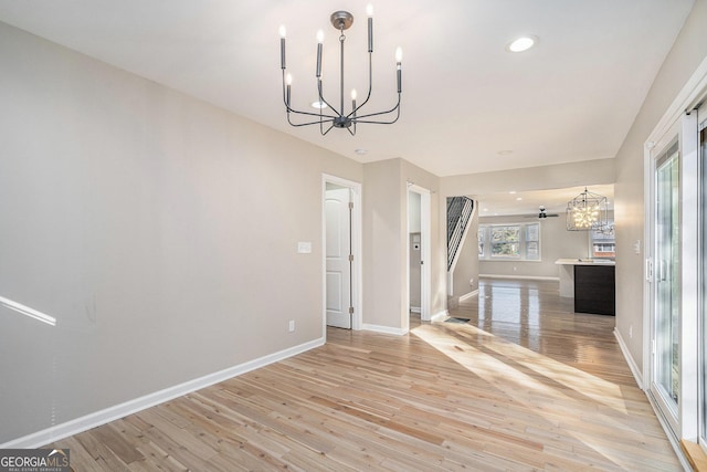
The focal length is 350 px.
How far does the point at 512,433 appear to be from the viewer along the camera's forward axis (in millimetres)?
2320

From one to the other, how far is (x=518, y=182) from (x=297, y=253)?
12.2 feet

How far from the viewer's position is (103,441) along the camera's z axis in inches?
87.2

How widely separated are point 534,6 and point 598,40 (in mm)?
618

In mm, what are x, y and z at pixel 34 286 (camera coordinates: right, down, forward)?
(-1941, 309, 2150)

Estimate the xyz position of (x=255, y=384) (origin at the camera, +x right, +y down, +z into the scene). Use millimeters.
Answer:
(-874, 1323, 3156)

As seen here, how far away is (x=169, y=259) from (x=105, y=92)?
4.18ft

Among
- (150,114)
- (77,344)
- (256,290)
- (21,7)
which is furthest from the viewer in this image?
(256,290)

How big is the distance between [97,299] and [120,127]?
1.23 meters

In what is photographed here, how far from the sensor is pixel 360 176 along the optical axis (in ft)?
17.0

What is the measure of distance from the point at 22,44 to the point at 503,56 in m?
2.99

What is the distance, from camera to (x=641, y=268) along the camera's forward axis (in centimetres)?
306

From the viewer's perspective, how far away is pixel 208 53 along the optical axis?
7.72 feet

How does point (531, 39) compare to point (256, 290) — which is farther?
point (256, 290)

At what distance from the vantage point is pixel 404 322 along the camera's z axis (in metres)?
4.96

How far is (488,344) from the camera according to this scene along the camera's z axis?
443 cm

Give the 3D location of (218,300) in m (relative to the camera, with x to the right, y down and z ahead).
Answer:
(-1.22, 0.58, 3.19)

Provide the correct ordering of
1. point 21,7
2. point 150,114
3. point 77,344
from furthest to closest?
point 150,114, point 77,344, point 21,7

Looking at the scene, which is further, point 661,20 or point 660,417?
point 660,417

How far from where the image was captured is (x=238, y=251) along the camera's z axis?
337cm

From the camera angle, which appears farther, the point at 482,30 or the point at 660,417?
the point at 660,417

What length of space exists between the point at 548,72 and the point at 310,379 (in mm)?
3181

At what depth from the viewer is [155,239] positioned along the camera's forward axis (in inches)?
108
